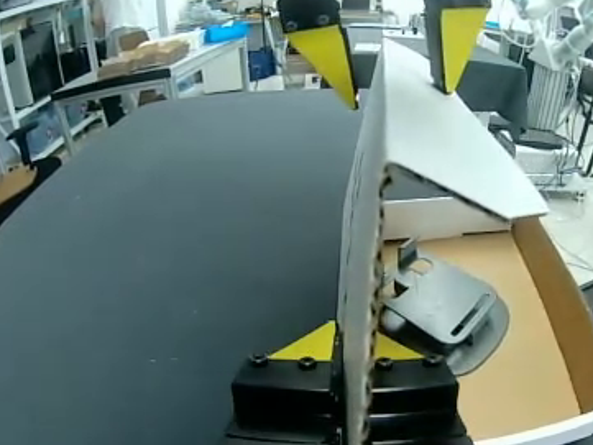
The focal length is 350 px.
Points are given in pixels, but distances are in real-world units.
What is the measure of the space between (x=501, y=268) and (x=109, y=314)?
33.7cm

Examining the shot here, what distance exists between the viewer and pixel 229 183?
40.9cm

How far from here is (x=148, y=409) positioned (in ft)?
0.63

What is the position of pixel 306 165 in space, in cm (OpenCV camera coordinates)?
(1.2, -7.2, 43.0)

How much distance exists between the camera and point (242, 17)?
373.4 centimetres

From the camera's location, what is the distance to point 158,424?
183 mm

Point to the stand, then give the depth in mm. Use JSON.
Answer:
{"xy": [447, 304], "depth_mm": 217}

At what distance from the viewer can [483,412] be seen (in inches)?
6.49

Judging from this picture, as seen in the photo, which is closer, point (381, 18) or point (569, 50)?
point (569, 50)

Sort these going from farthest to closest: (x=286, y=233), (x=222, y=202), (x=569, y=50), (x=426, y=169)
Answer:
(x=569, y=50) > (x=222, y=202) > (x=286, y=233) > (x=426, y=169)

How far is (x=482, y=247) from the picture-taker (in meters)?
0.28

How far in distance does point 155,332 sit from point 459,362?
0.22m

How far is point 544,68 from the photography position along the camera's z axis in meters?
1.38

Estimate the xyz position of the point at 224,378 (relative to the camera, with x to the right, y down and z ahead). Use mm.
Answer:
(-50, 103, 211)

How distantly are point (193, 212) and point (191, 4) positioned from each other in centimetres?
459.3

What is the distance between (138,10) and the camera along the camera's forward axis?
10.080ft

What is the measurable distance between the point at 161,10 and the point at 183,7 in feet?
1.41

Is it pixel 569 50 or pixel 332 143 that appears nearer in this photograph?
pixel 332 143
